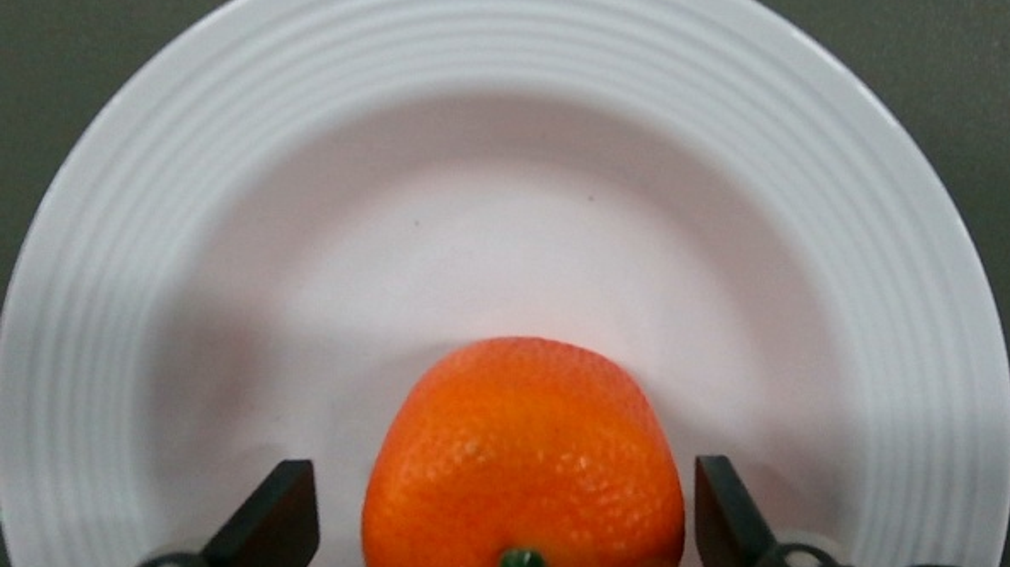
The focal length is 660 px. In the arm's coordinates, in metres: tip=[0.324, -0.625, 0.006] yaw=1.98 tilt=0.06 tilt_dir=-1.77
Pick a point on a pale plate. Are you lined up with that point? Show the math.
Pale plate: pixel (513, 7)
Where the gripper would land: (508, 501)
Error right in the picture ≈ 0.006 m
Error up in the picture ≈ 0.116 m
Picture right, in the arm's axes = (cos(yaw), sin(yaw)) = (cos(1.98), sin(1.98)) = (-0.398, 0.917)
Picture up, in the arm's axes = (-sin(yaw), cos(yaw)) = (-0.917, -0.398)
Move = error right * picture right + error up * picture up = 0.006 * (-0.398, 0.917) + 0.116 * (-0.917, -0.398) = (-0.109, -0.041) m
Target = tip + move = (0.324, -0.625) + (-0.109, -0.041) = (0.215, -0.666) m
Distance to move = sqrt((-0.109)^2 + (-0.041)^2) = 0.116 m
Lined up (within 0.02 m)? 0.116 >= 0.02, so no
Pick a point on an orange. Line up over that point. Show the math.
Orange: pixel (523, 503)
Where the gripper would land: (508, 501)
Error right in the picture ≈ 0.008 m
Error up in the picture ≈ 0.018 m
Picture right, in the arm's axes = (cos(yaw), sin(yaw)) = (cos(1.98), sin(1.98)) = (-0.398, 0.917)
Picture up, in the arm's axes = (-sin(yaw), cos(yaw)) = (-0.917, -0.398)
Move = error right * picture right + error up * picture up = 0.008 * (-0.398, 0.917) + 0.018 * (-0.917, -0.398) = (-0.020, 0.000) m
Target = tip + move = (0.324, -0.625) + (-0.020, 0.000) = (0.304, -0.625) m
Distance to move = sqrt((-0.020)^2 + 0.000^2) = 0.02000 m
Lined up already (within 0.02 m)? 0.02000 >= 0.02, so no
